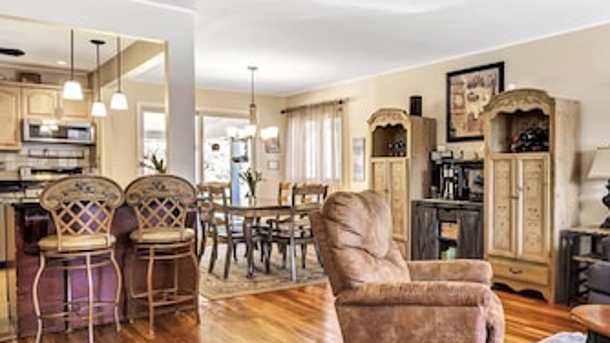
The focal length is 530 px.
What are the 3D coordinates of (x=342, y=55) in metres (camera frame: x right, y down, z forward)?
(0.47, -1.31, 6.11)

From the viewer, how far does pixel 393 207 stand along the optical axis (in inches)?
243

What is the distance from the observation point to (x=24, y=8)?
158 inches

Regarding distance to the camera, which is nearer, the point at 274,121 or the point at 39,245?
the point at 39,245

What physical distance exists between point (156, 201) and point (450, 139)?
339cm

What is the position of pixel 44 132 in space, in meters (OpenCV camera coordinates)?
(-3.16, -0.47, 7.28)

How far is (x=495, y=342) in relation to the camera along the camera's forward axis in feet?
7.74

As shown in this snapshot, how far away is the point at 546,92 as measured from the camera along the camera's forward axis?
475 cm

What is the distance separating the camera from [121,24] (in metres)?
4.31

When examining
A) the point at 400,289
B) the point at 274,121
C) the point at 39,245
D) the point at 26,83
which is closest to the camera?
the point at 400,289

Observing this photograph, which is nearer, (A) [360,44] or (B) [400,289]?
(B) [400,289]

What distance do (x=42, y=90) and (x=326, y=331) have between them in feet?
17.5

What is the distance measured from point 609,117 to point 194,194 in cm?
357

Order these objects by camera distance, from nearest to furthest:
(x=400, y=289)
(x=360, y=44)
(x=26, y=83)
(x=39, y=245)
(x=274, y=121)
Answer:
(x=400, y=289) < (x=39, y=245) < (x=360, y=44) < (x=26, y=83) < (x=274, y=121)

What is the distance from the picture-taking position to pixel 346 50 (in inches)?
229

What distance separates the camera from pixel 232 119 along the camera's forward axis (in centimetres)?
919

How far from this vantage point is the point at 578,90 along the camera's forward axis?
15.1ft

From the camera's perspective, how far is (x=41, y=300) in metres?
4.14

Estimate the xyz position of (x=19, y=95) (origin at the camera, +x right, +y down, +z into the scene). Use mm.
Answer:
(-3408, -903, 7218)

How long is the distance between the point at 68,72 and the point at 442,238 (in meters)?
5.42

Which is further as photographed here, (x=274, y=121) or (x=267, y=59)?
(x=274, y=121)

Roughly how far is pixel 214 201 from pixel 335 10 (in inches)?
112

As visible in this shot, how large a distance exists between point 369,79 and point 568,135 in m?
3.39
